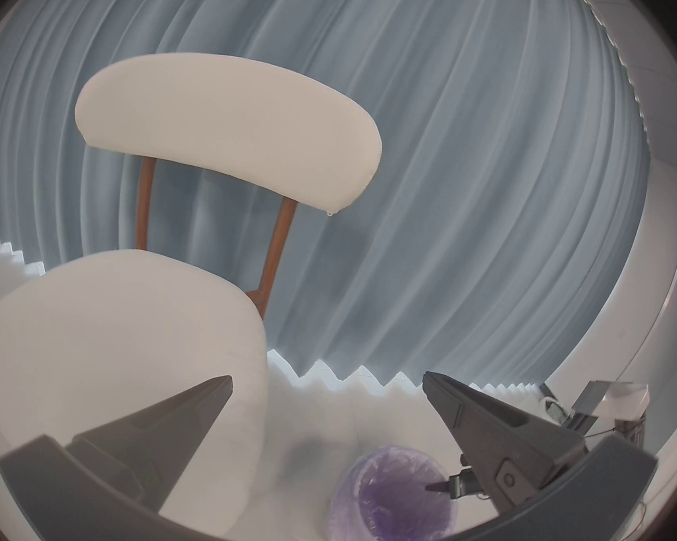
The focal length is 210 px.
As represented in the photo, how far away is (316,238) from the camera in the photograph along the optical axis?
541 mm

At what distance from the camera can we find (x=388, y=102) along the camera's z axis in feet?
1.286

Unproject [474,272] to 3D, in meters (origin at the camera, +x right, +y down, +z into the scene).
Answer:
(0.437, 0.004, 0.599)

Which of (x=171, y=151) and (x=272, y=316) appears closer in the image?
(x=171, y=151)

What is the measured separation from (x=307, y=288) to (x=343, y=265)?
0.459ft

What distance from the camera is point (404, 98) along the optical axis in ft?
1.235

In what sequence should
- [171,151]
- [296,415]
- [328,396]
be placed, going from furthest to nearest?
1. [328,396]
2. [296,415]
3. [171,151]

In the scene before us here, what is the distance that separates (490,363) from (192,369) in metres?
1.255

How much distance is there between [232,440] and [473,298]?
0.856 metres

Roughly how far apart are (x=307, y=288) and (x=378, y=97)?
0.526 meters

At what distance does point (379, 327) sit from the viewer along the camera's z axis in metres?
0.624

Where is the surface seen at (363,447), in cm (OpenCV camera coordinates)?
(9.5, 60.1, 56.2)

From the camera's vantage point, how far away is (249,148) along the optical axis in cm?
22.6

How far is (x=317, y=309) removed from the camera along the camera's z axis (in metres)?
0.586

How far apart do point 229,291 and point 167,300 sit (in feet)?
0.340

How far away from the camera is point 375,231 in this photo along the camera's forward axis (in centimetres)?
47.0

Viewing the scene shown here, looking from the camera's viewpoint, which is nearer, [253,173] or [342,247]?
[253,173]

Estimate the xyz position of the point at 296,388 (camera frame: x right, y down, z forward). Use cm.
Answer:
(-14.7, 42.2, 66.0)

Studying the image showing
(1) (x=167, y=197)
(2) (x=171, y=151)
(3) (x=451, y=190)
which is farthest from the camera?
(3) (x=451, y=190)

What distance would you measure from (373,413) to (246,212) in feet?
2.719

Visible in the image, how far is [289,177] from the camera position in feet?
0.817

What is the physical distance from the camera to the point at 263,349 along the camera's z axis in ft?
0.880
